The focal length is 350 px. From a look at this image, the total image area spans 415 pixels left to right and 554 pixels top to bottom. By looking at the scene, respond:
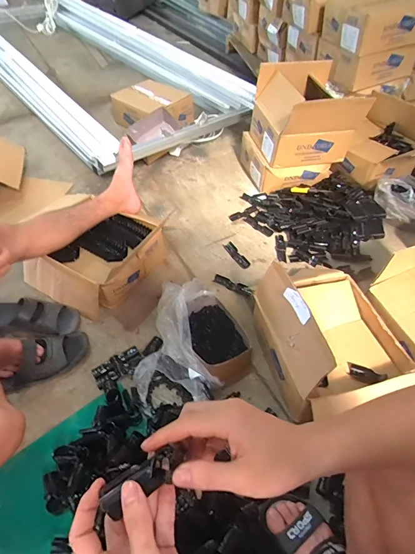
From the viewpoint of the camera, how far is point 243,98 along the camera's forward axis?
1.598 m

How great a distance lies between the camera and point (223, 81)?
166.1cm

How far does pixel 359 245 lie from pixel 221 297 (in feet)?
1.731

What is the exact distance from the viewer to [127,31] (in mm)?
2109

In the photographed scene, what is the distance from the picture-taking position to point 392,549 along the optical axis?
420 millimetres

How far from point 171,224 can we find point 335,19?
1.001 metres

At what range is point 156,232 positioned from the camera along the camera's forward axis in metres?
1.052

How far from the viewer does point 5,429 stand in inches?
21.64

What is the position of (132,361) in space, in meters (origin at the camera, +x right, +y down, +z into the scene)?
(-0.200, 0.223, 0.929)

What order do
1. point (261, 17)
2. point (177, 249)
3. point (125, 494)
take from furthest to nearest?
point (261, 17), point (177, 249), point (125, 494)

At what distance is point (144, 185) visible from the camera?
4.771 ft

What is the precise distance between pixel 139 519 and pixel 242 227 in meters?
1.085

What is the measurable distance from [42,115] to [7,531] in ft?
5.251

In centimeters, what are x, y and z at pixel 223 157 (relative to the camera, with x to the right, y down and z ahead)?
(7.2, -53.8, 158.0)

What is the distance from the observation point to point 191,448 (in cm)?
34.7

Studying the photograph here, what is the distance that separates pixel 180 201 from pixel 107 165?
0.980ft

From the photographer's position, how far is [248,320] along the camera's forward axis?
1048 millimetres

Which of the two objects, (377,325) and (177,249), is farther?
(177,249)

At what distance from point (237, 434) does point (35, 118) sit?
190.0 cm

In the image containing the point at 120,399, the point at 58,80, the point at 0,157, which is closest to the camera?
the point at 120,399

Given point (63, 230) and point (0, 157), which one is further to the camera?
point (0, 157)

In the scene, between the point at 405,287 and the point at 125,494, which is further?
the point at 405,287

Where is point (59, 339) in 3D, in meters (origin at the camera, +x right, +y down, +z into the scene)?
(-0.402, 0.169, 0.952)
